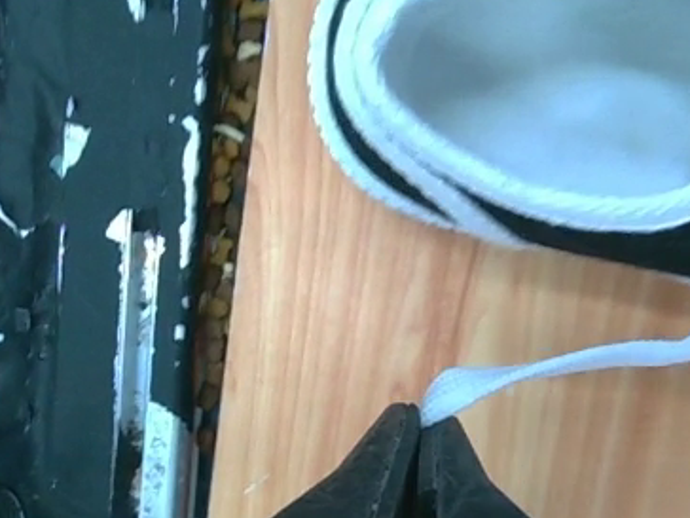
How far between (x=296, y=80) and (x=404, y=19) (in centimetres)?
9.6

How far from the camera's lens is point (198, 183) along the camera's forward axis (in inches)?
9.68

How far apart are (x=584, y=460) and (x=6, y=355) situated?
17.9 centimetres

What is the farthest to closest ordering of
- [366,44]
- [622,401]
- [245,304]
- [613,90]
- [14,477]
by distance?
[14,477]
[245,304]
[622,401]
[613,90]
[366,44]

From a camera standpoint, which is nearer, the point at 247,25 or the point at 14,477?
the point at 247,25

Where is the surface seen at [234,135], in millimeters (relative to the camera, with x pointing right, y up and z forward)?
(-31, 35, 244)

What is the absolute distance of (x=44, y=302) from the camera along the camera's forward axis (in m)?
0.260

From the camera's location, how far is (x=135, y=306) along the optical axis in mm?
255

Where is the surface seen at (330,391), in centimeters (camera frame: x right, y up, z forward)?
(-0.4, -4.0, 24.5)

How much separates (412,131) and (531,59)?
5.6 centimetres

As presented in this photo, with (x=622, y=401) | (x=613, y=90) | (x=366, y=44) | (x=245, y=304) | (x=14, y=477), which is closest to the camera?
(x=366, y=44)

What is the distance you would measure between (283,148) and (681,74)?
0.115m

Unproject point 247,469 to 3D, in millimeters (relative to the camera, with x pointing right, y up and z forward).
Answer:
(-30, -66, 255)

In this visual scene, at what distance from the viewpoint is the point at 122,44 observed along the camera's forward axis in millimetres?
244

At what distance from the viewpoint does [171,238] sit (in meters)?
0.250

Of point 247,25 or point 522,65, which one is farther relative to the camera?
point 247,25

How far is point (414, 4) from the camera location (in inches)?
5.56

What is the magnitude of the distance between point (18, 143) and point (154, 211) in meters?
0.043

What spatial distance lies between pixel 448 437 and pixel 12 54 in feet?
0.610

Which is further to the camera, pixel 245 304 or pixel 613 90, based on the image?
pixel 245 304

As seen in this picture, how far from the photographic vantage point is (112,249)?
0.254 meters

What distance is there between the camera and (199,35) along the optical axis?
23.9 cm

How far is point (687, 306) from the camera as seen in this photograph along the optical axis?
21.9 centimetres
